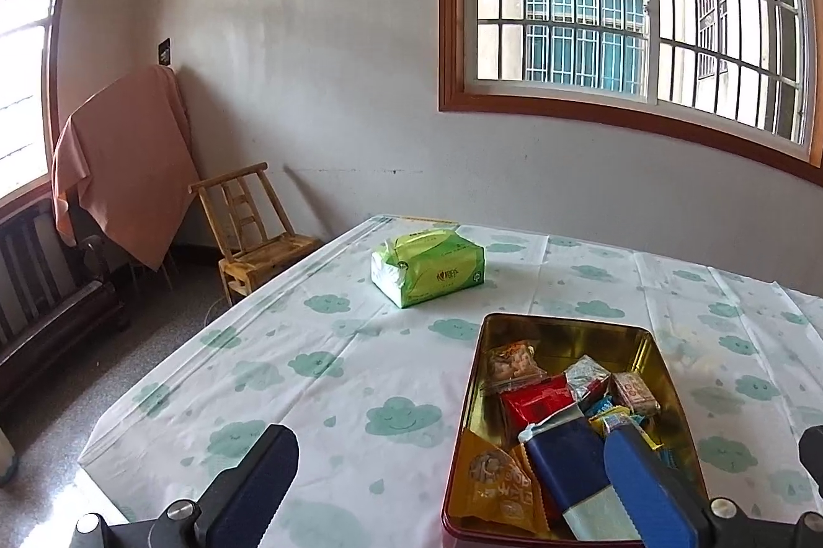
In a swap of the green tissue pack and the navy packet at (568, 460), is the navy packet at (568, 460)'s trip across the image toward the right or left?
left
With the photo rotated by two full turns, is the navy packet at (568, 460) to the right or left of the green tissue pack?
right
Were both items moved onto the same ray from the camera without changing their distances, which would be the occluded one, the green tissue pack or the red packet at (537, 400)?
the green tissue pack
A robot must accept the correct claim about distance to the camera. Which does it accept: the green tissue pack is nearer or the orange packet at (495, 482) is nearer?
the orange packet is nearer
If the red packet at (537, 400) were pushed directly away from the centre of the photo, which way would it move in the image, left or right?
right
